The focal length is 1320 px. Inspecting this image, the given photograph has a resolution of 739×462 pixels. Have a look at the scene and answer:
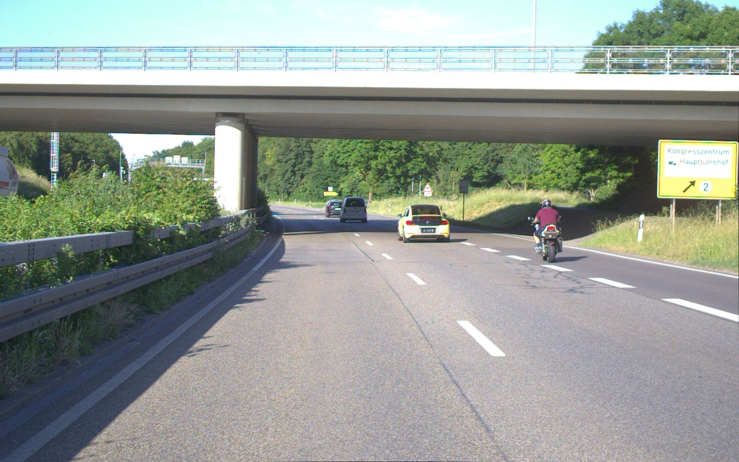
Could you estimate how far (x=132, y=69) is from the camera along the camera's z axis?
2205 inches

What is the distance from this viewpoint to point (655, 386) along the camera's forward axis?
11.0m

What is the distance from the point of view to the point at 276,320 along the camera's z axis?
17.1 m

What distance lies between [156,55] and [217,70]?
3121mm

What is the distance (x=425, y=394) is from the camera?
34.4 ft

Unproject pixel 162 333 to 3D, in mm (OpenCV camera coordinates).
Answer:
(-2385, 1240, 15364)

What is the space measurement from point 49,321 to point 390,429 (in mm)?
3923

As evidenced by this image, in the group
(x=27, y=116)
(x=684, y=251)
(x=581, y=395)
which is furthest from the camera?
(x=27, y=116)

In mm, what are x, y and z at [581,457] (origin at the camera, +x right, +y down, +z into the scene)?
(1290, 1384, 7960)

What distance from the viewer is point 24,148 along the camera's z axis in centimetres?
4838

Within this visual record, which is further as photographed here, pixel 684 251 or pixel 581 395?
pixel 684 251

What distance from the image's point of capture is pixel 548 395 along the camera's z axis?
1050 cm

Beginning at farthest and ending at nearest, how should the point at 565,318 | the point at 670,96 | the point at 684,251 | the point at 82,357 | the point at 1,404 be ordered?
1. the point at 670,96
2. the point at 684,251
3. the point at 565,318
4. the point at 82,357
5. the point at 1,404

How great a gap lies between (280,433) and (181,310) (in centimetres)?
962

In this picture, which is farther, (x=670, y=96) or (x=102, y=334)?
(x=670, y=96)

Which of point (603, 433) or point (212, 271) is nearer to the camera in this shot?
point (603, 433)

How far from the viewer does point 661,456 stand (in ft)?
26.1

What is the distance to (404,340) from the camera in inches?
577

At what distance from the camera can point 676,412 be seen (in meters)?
9.57

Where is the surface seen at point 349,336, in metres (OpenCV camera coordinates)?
(-0.20, 1.24, 15.00)

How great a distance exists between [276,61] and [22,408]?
45.1 m

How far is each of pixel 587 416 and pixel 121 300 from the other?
23.9 ft

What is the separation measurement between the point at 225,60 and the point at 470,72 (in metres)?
10.7
